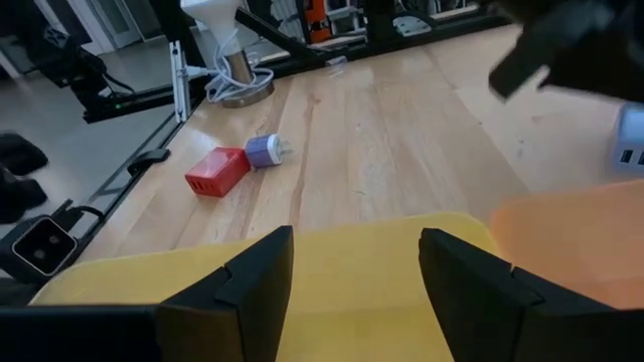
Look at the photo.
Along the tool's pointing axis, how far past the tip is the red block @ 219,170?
22.5 centimeters more.
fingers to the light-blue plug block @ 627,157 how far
It measures 24.6 centimeters.
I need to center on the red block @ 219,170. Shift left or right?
Left, judging by the image.
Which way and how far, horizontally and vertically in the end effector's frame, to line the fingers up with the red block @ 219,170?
Move 11.9 centimeters left and 5.0 centimeters down.
